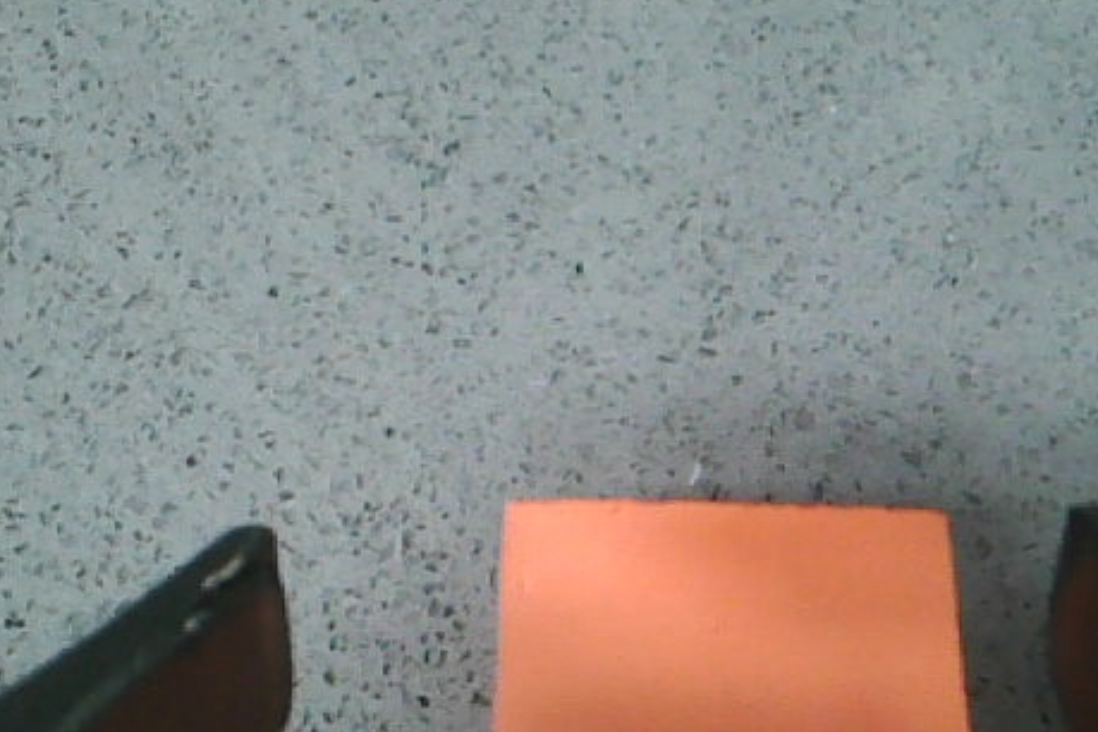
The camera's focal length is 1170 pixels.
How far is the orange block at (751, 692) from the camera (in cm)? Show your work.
Physical size ~ 5.9 cm
Opposite edges: (498, 692), (962, 692)
Size in pixels = 962 - 498 = 464 px
Distance = focal length * physical size / size in pixels = 1170 * 5.9 / 464 = 14.9 cm
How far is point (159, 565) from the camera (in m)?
0.215
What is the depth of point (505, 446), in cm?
23.0
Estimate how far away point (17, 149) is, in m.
0.254
